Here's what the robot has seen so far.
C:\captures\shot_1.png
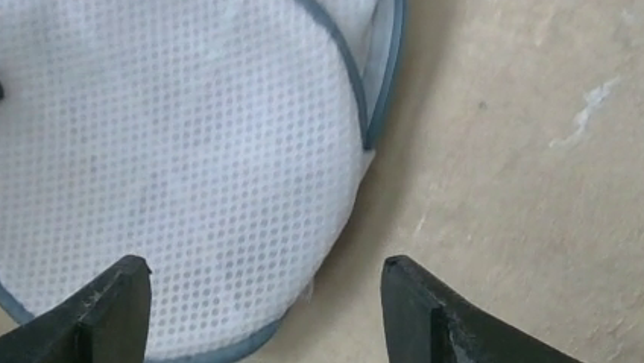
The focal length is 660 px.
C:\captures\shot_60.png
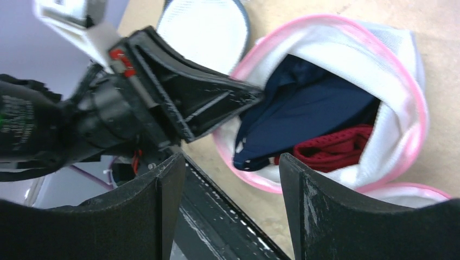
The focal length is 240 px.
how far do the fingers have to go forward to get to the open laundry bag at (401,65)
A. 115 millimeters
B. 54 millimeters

B.

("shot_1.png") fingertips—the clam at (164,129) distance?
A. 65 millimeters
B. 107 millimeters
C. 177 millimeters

B.

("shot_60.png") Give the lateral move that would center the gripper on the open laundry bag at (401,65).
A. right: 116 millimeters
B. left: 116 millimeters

A.

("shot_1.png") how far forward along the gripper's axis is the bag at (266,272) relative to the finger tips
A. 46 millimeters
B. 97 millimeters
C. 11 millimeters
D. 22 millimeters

A.

